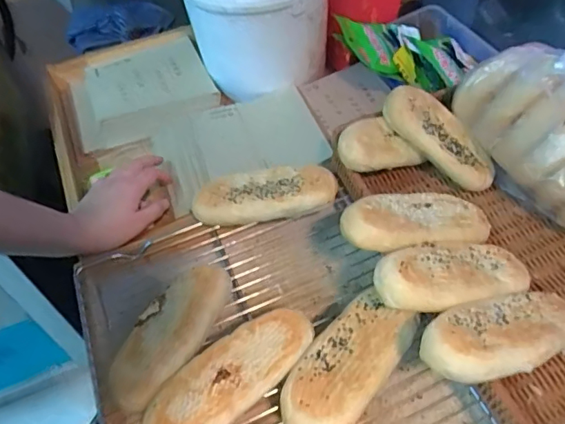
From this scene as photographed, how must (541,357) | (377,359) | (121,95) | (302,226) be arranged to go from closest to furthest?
(541,357), (377,359), (302,226), (121,95)

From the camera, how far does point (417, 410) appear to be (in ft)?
1.533

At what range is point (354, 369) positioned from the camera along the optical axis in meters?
0.419

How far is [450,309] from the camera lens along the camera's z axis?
39.2 cm

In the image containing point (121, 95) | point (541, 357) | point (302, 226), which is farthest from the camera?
point (121, 95)

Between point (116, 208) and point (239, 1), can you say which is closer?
point (116, 208)

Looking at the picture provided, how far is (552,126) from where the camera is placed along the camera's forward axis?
0.464 meters

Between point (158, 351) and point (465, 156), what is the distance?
1.186ft

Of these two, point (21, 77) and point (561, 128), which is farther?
point (21, 77)

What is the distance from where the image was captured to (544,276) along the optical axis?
47.5 cm

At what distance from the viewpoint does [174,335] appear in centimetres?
46.4

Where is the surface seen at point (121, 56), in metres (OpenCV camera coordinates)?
(-0.260, -0.251, 0.844)

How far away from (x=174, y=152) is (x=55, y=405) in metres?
1.001

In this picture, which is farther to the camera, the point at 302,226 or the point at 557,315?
the point at 302,226

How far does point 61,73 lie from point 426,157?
2.029 feet

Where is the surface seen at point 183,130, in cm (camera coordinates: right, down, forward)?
(-14.2, -11.8, 74.7)

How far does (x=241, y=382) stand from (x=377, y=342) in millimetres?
120

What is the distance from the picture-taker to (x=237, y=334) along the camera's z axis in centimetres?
44.9

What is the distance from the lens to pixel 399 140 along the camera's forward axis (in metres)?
0.541

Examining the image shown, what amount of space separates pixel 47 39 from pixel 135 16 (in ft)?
2.824

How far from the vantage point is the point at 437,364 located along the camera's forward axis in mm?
361

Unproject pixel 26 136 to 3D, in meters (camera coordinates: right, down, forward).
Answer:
(-0.813, -0.241, 1.677)

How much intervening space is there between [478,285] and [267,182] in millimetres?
253
